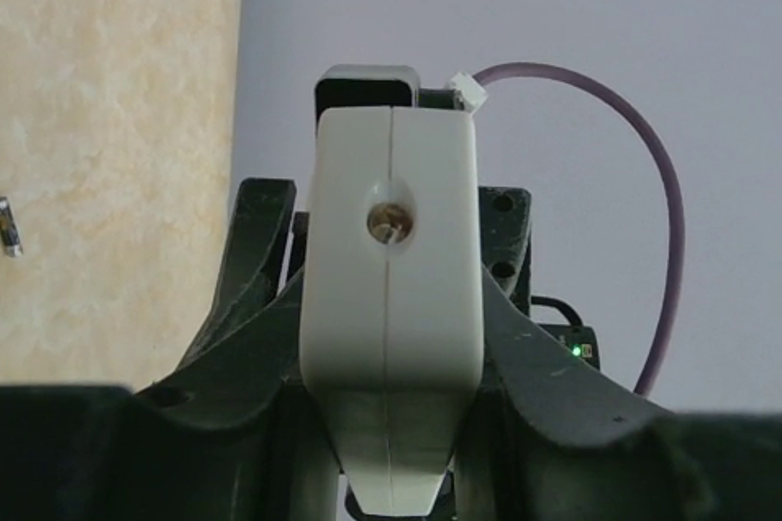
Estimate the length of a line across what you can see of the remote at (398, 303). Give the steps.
True size ≈ 2.1 cm
Endpoints: (302, 303), (482, 303)
Size in the image = 482 − 302 = 180 px
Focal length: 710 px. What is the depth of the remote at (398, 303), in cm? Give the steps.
Depth = focal length × true size ÷ size in the image = 710 × 2.1 ÷ 180 = 8.3 cm
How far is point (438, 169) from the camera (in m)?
0.088
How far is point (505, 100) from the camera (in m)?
0.892
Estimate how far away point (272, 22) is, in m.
0.942
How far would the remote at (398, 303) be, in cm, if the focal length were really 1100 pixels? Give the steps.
Depth = focal length × true size ÷ size in the image = 1100 × 2.1 ÷ 180 = 12.8 cm
